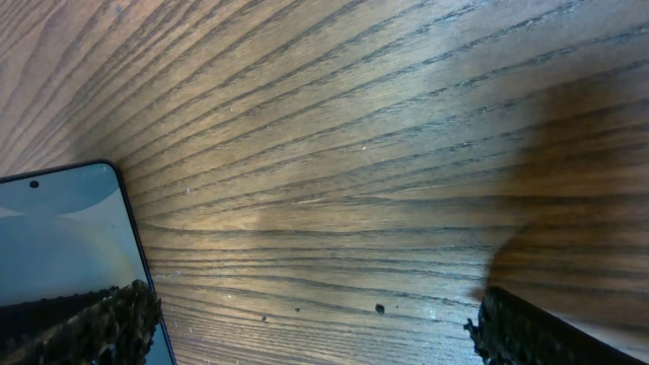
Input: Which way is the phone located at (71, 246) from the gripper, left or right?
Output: Left.
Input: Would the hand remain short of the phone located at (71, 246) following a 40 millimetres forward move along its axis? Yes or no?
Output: Yes.
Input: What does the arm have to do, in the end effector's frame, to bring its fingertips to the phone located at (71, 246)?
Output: 127 millimetres to the left, 27 millimetres down and 63 millimetres forward.
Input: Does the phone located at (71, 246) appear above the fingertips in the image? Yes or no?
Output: Yes.
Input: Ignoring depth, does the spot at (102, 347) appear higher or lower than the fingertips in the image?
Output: Lower.
